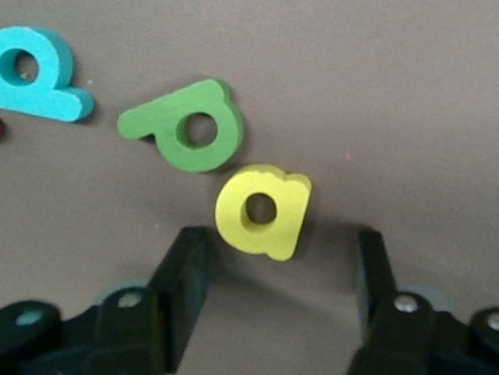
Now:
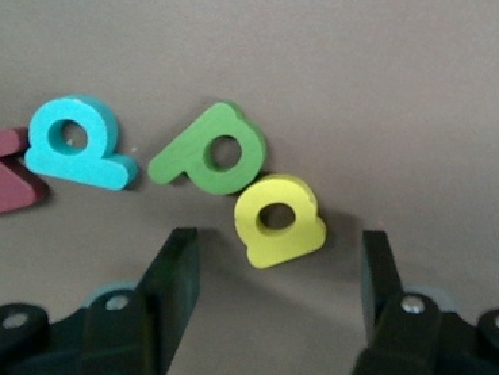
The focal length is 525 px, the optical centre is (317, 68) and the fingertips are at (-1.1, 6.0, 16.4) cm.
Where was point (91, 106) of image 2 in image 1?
[42, 35]
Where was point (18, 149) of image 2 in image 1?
out of view
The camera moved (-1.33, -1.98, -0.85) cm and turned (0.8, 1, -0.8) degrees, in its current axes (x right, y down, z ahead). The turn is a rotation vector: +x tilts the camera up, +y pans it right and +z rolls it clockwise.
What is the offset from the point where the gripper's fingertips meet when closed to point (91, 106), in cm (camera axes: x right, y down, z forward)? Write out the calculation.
Same point in image 1: (42, 35)
Lens distortion: small
With the camera's turn undone = (42, 35) rotated by (-0.8, -1, 0.8) degrees = (31, 38)
Disparity in y = 38 - 106 = -68 px
Pixels from centre = 38 - 68 = -30 px
Depth = (focal length * move down - pixels from centre * move ahead) / disparity = (525 * (-1.98) - (-30) * (-0.85)) / (-68) = (-1039.5 - 25.5) / (-68) = -1065 / (-68) = 15.7 cm
Right of the camera = (x - centre x) * depth / focal length = (91 - 317) * 15.7 / 525 = -6.8 cm
Down from the camera = (y - centre y) * depth / focal length = (106 - 68) * 15.7 / 525 = 1.1 cm
Offset = (right, down, depth) - fingertips = (-6.8, 1.1, 15.7) - (-1.1, 6.0, 16.4) = (-5.7, -4.9, -0.7) cm
Between the fingers? no
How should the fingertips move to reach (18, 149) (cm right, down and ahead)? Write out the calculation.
Same point in image 1: out of view, so can't triangulate
Estimated depth ~ 15.5 cm
Right of the camera = (x - centre x) * depth / focal length = (18 - 317) * 15.5 / 525 = -8.8 cm
Down from the camera = (y - centre y) * depth / focal length = (149 - 68) * 15.5 / 525 = 2.4 cm
Offset = (right, down, depth) - fingertips = (-8.8, 2.4, 15.5) - (-1.1, 6.0, 16.4) = (-7.7, -3.6, -0.9) cm
Between the fingers? no
